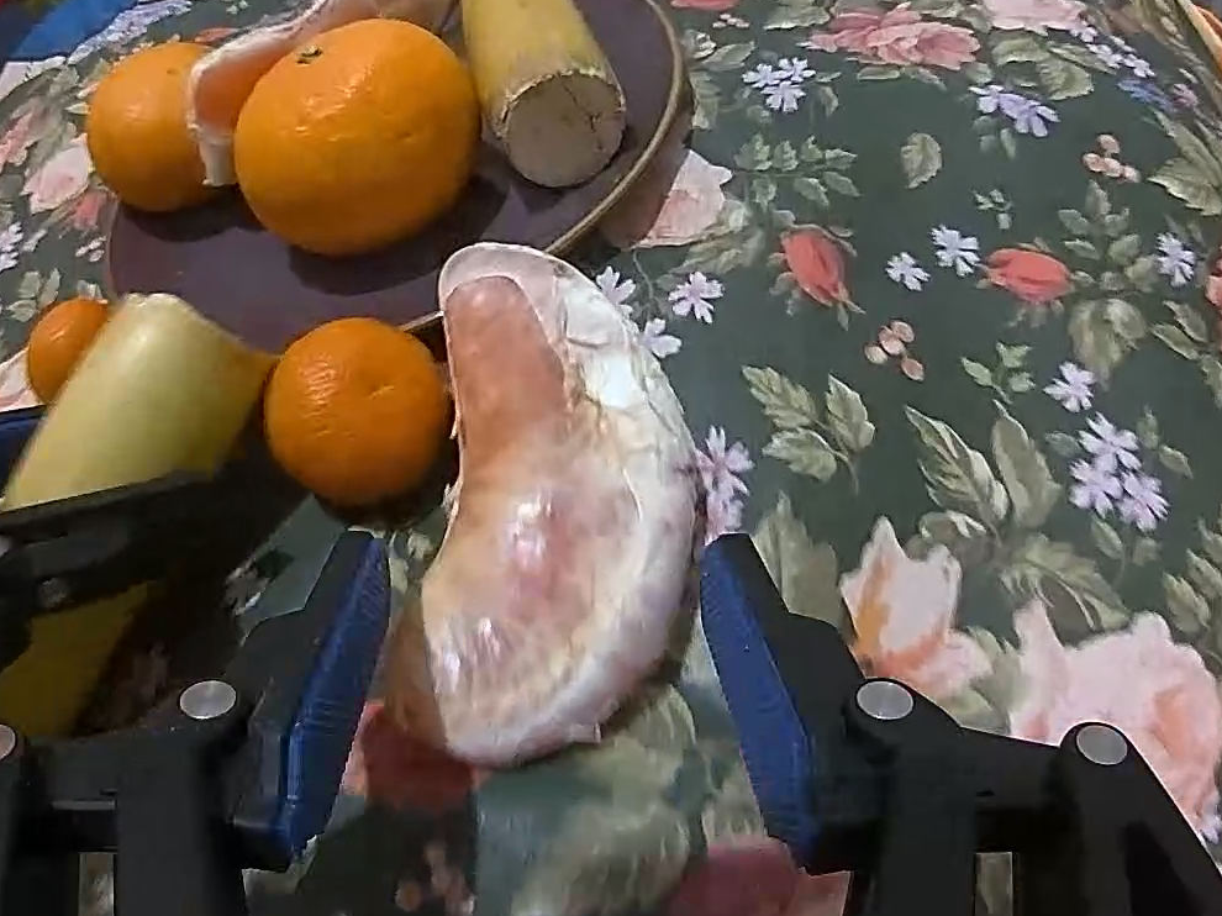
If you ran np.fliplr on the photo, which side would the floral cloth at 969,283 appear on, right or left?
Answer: Left.
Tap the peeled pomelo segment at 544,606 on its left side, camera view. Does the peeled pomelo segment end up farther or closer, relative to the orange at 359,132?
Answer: Farther.
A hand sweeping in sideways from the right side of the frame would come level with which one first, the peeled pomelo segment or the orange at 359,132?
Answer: The peeled pomelo segment.
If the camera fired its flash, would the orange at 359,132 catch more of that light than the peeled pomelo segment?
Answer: No.
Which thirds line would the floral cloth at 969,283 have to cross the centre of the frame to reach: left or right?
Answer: Left.
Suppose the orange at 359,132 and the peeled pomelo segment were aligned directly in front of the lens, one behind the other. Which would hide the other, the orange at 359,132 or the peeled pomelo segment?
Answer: The peeled pomelo segment.
